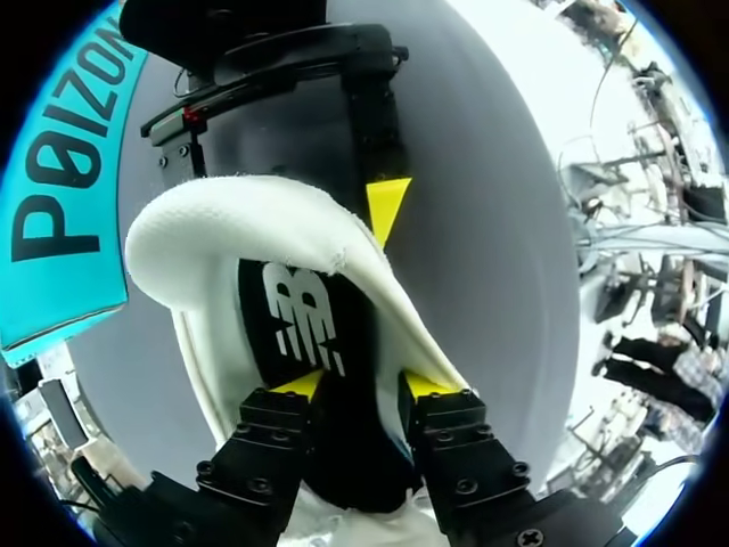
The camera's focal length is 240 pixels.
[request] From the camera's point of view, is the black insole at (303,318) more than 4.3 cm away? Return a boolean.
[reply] true
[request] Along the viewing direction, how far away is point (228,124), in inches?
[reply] Along the camera's viewing axis, point (228,124) is 5.1 in out.
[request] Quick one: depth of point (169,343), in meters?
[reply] The distance between the lens and point (169,343) is 0.143 m.
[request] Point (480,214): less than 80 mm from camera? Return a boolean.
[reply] false
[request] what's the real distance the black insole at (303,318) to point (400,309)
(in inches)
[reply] A straight line from the black insole at (303,318) to point (400,309) would be 1.8 in long.
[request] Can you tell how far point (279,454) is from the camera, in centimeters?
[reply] Along the camera's viewing axis, point (279,454) is 5.4 cm out.
